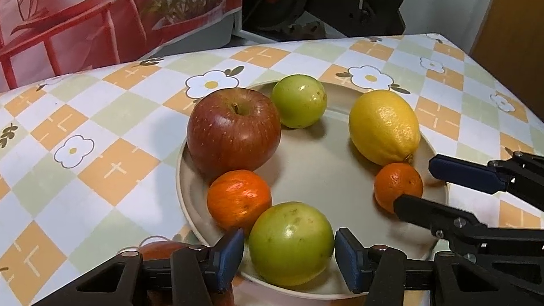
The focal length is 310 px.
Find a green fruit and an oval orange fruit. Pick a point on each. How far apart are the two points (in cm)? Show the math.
Green fruit: at (292, 238), depth ≈ 15.0 cm
Oval orange fruit: at (397, 179), depth ≈ 20.1 cm
Difference in the image plane ≈ 7.7 cm
Depth difference = 20.1 - 15.0 = 5.1 cm
Straight-line distance = √(difference in the image plane² + depth difference²) = √(7.7² + 5.1²) = 9.2 cm
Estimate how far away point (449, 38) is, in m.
1.141
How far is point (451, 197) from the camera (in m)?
0.234
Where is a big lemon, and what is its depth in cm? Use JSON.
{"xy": [383, 126], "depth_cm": 21.1}
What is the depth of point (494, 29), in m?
0.578
